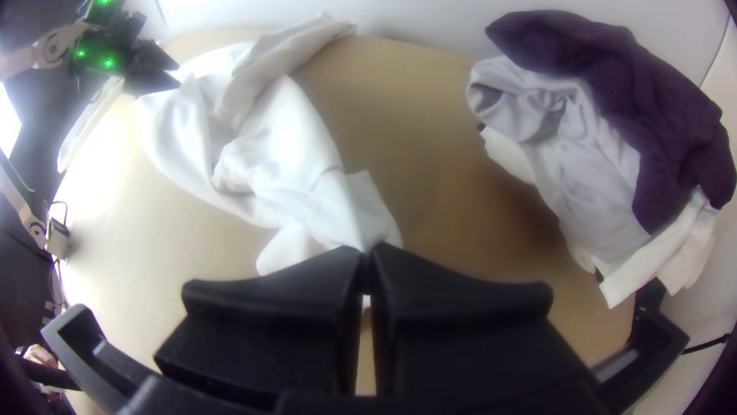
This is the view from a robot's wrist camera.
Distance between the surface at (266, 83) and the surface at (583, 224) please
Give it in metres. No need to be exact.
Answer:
0.42
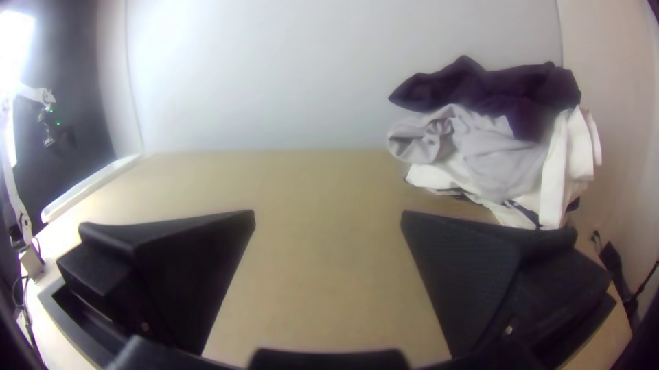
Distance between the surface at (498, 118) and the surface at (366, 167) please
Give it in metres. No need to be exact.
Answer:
0.29
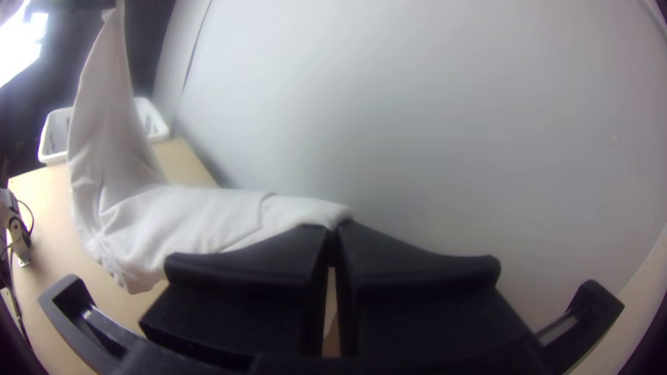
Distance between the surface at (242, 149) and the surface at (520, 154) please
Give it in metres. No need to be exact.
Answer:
0.79
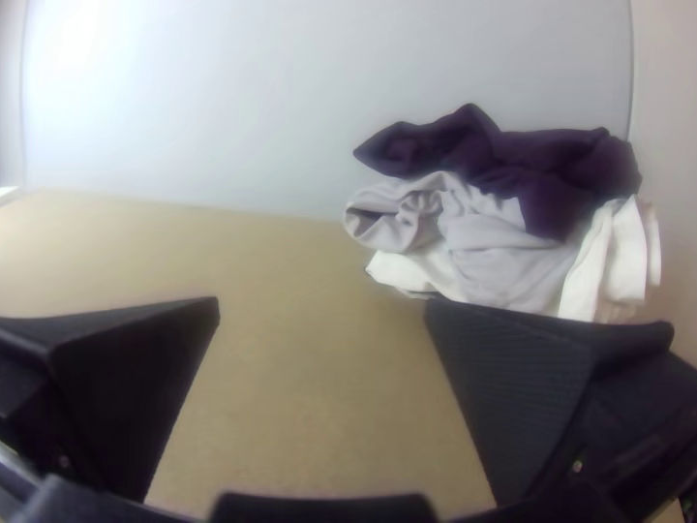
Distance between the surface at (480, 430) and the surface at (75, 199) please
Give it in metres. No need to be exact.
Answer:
0.84
